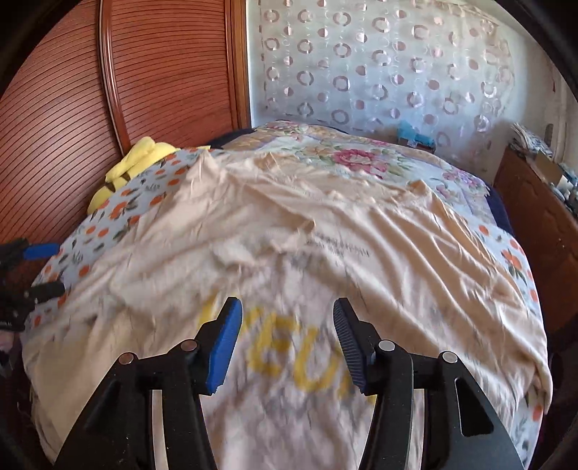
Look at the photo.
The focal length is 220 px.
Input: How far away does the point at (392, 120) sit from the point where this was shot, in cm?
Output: 149.9 cm, roughly.
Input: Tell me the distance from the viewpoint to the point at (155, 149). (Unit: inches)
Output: Estimated at 20.3 in.
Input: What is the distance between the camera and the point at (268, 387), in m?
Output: 0.118 m from the camera.
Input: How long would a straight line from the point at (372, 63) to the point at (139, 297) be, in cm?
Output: Approximately 199.8 cm.
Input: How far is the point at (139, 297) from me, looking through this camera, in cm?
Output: It's about 14.9 cm away.
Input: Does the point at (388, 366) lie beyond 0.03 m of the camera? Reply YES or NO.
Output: YES
